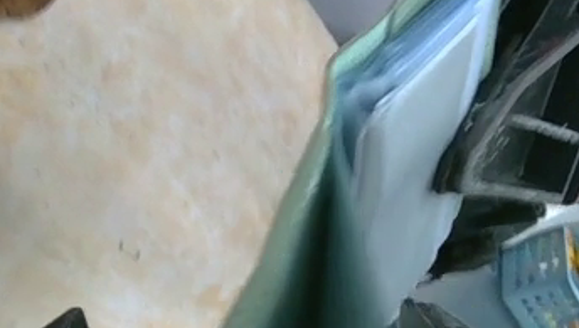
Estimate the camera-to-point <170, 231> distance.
It's about 42.8 centimeters away.

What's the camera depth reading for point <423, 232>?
That's 21.0 centimeters.

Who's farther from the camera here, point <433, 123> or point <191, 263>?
Point <191, 263>, I'd say.

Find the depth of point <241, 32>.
The camera is 59.3 centimeters from point <241, 32>.

